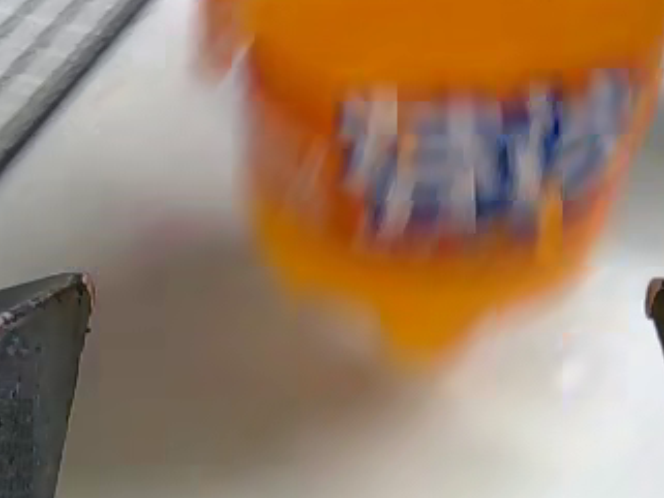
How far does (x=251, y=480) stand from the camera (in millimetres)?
142

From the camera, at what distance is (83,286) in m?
0.100

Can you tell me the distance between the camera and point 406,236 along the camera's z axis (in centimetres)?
10.6

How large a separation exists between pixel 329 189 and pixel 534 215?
27 millimetres

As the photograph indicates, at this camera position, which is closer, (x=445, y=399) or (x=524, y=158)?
(x=524, y=158)

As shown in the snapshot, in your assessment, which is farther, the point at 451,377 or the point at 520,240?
the point at 451,377

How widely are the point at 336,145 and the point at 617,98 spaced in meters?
0.034

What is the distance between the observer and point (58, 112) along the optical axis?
0.653ft

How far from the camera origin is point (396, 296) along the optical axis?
0.374 ft

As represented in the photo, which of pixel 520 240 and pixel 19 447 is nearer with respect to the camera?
pixel 19 447

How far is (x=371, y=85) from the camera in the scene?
0.093 m

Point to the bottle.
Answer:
[462, 48]

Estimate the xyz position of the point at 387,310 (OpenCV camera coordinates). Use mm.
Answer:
(8, 9, 119)

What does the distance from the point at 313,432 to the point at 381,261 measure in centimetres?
5.2

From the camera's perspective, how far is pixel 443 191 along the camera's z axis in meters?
0.099

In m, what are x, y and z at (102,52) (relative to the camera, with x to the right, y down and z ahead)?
(-0.062, -0.053, 0.216)

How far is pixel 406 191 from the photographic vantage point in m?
0.099
